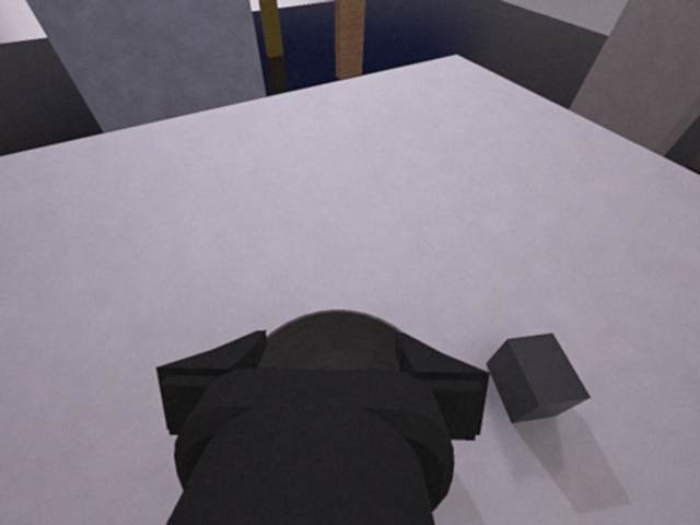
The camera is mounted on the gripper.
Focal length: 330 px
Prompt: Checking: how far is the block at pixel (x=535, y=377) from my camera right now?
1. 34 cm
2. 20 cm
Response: 1

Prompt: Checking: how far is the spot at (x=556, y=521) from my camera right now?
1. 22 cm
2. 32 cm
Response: 2

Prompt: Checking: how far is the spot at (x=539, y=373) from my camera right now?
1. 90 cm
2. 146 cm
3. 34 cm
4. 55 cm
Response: 3

